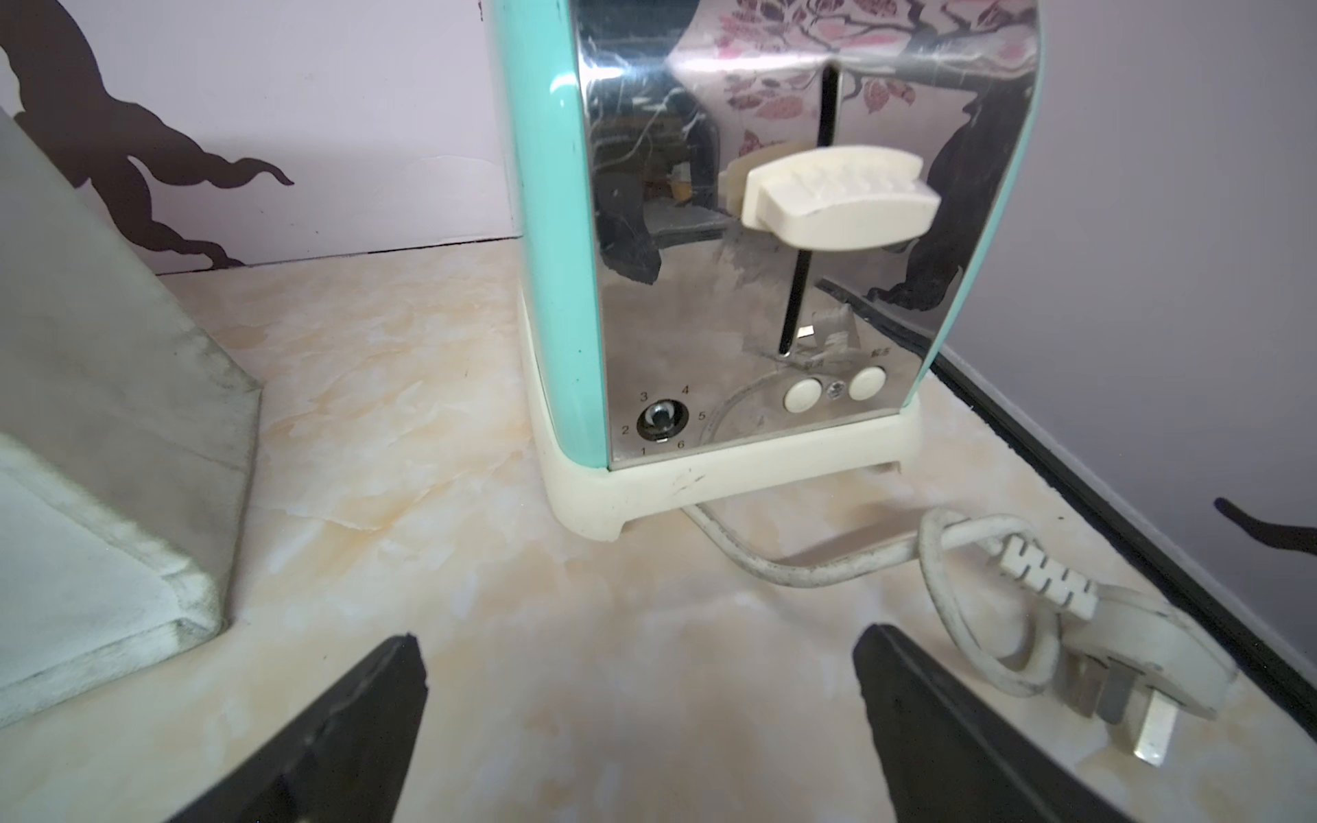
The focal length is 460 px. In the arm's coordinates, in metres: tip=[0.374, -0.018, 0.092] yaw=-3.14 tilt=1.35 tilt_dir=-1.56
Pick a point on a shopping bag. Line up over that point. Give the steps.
Shopping bag: at (108, 428)
Spot straight below the gripper: (647, 784)
Offset right in the image ≈ -0.194 m
Offset up in the image ≈ 0.077 m
Image right, in the arm's axes = (cos(yaw), sin(yaw)) = (cos(-3.14), sin(-3.14)) = (-1.000, -0.002)
Image up, in the arm's axes = (-sin(yaw), cos(yaw)) = (0.002, -1.000)
Move = offset right × image right + offset up × image up = -0.194 × (-1.000, -0.002) + 0.077 × (0.002, -1.000) = (0.194, -0.077) m
New position = tip + move = (0.374, -0.018) + (0.194, -0.077) = (0.568, -0.095) m
Distance to move = √(0.194² + (-0.077)²) = 0.209 m
Lined up before moving (within 0.02 m)? 0.209 ≥ 0.02, so no
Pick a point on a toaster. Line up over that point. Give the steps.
Toaster: at (713, 287)
Spot straight below the gripper: (647, 784)
Offset right in the image ≈ 0.022 m
Offset up in the image ≈ 0.097 m
Image right, in the arm's axes = (cos(yaw), sin(yaw)) = (cos(-3.14), sin(-3.14)) = (-1.000, -0.002)
Image up, in the arm's axes = (-sin(yaw), cos(yaw)) = (0.002, -1.000)
Move = offset right × image right + offset up × image up = 0.022 × (-1.000, -0.002) + 0.097 × (0.002, -1.000) = (-0.022, -0.097) m
New position = tip + move = (0.374, -0.018) + (-0.022, -0.097) = (0.352, -0.115) m
Distance to move = √((-0.022)² + (-0.097)²) = 0.099 m
Lined up before moving (within 0.02 m)? 0.099 ≥ 0.02, so no
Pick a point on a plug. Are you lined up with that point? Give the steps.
Plug: at (1126, 657)
Spot straight below the gripper: (647, 784)
Offset right in the image ≈ 0.156 m
Offset up in the image ≈ 0.027 m
Image right, in the arm's axes = (cos(yaw), sin(yaw)) = (cos(-3.14), sin(-3.14)) = (-1.000, -0.002)
Image up, in the arm's axes = (-sin(yaw), cos(yaw)) = (0.002, -1.000)
Move = offset right × image right + offset up × image up = 0.156 × (-1.000, -0.002) + 0.027 × (0.002, -1.000) = (-0.156, -0.027) m
New position = tip + move = (0.374, -0.018) + (-0.156, -0.027) = (0.218, -0.045) m
Distance to move = √((-0.156)² + (-0.027)²) = 0.158 m
Lined up (within 0.02 m)? 0.158 ≥ 0.02, so no
